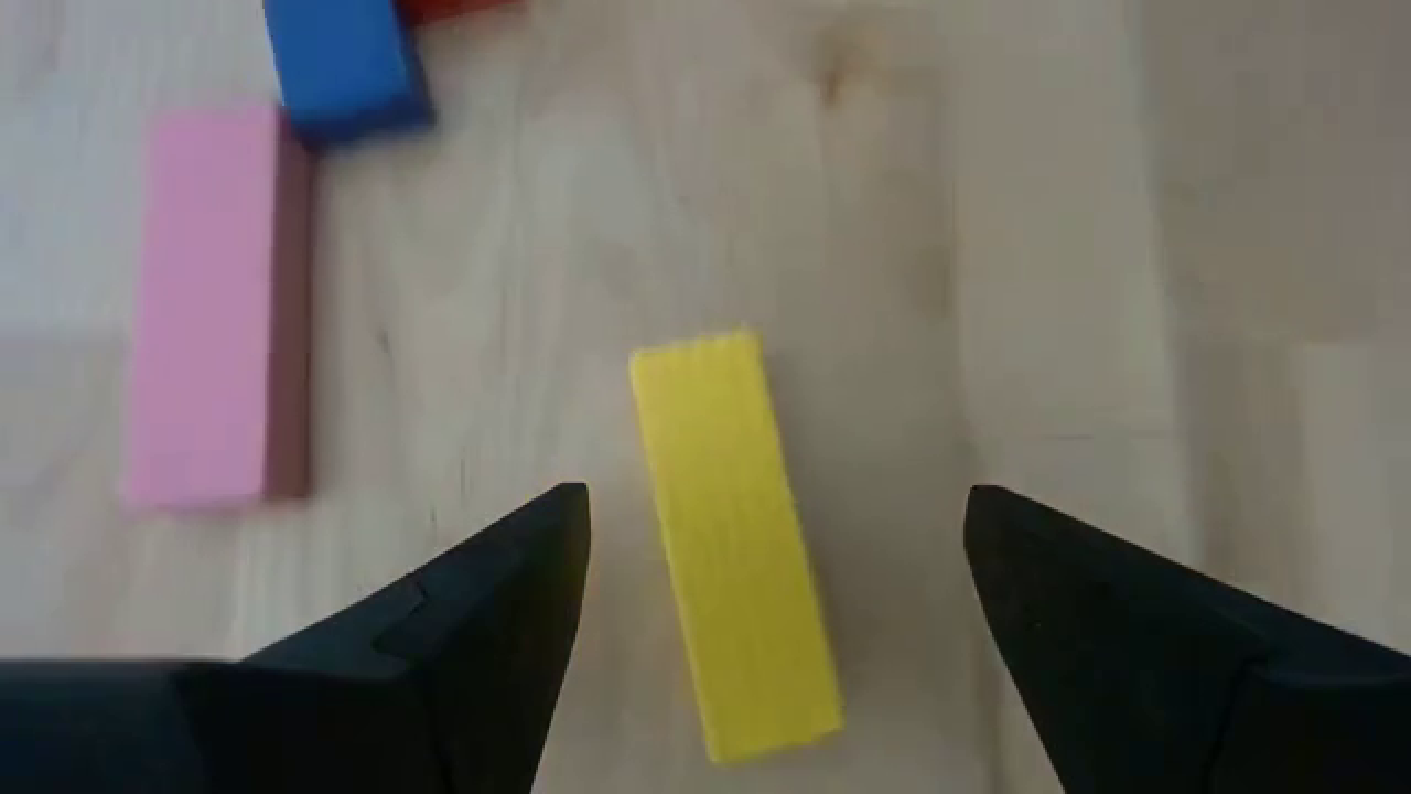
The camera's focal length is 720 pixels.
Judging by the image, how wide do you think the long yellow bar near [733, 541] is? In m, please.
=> 0.024 m, roughly.
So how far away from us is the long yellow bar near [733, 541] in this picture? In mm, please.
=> Looks like 126 mm.
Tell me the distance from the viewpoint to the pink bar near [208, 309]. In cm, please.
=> Roughly 12.7 cm from the viewpoint.
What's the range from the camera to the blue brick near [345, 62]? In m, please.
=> The depth is 0.136 m.
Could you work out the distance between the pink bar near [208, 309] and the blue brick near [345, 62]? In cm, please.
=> 5.3 cm or so.
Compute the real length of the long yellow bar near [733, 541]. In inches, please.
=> I'd say 2.9 in.
